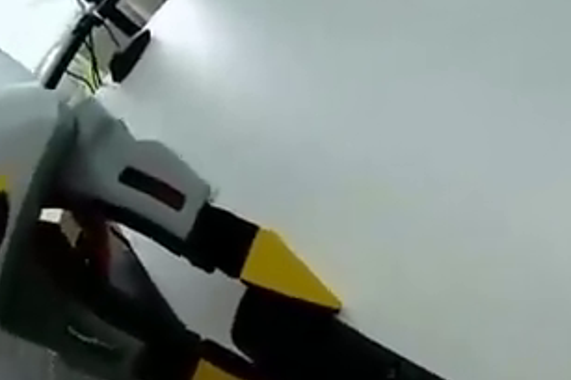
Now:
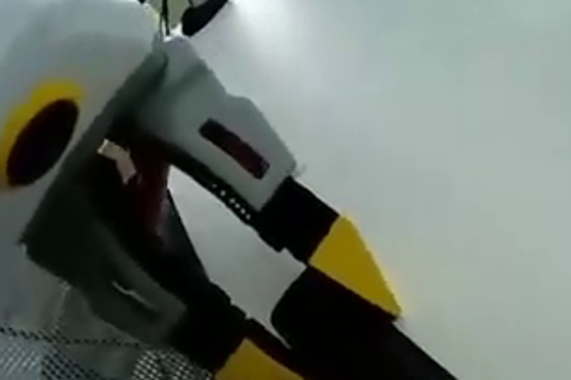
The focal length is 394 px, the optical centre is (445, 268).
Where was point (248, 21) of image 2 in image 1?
[172, 54]
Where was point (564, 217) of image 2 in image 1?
[488, 183]
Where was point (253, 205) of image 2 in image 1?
[179, 236]
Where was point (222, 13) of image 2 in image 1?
[147, 52]
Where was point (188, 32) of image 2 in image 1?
[118, 78]
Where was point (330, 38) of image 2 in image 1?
[249, 54]
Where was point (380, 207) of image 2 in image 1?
[314, 210]
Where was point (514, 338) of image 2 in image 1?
[456, 311]
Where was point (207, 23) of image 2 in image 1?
[134, 65]
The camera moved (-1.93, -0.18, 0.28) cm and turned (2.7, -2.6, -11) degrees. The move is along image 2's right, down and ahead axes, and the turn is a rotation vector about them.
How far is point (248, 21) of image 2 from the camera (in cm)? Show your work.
In image 1: (172, 54)
Lens distortion: too large to triangulate
Estimated depth: about 35.9 cm
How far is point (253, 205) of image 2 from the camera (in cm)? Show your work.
In image 1: (179, 236)
Lens distortion: too large to triangulate
Estimated depth: about 9.8 cm
